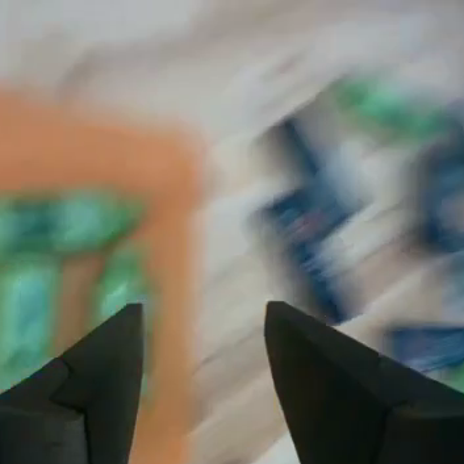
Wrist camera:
- offset from gripper axis to the orange tray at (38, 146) (m): 0.10 to the left, then 0.02 up
- the orange tray along-axis distance ahead of gripper (m): 0.19
- fingertip plane to the green bottle at (24, 281) (m): 0.11
